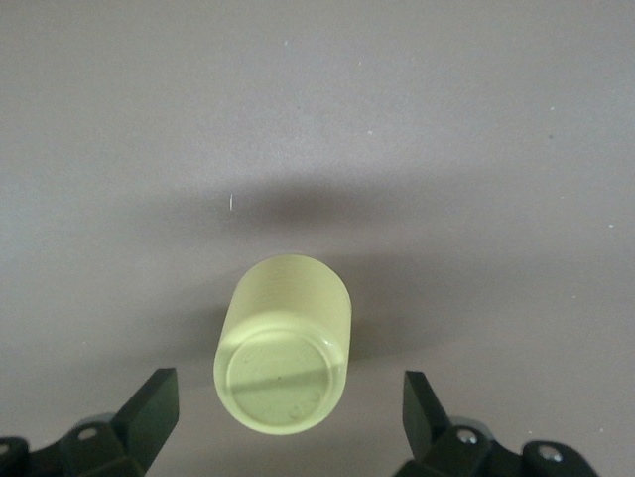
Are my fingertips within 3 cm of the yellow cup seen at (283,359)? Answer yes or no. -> Yes.
